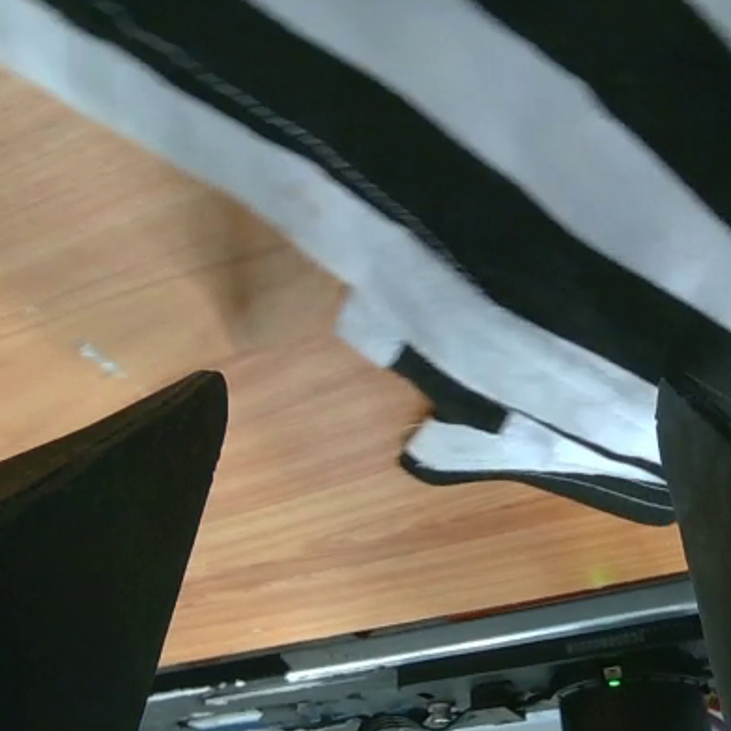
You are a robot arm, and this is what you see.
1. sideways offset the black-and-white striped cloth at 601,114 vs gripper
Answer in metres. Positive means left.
-0.027
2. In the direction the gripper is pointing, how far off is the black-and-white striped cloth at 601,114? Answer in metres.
0.012
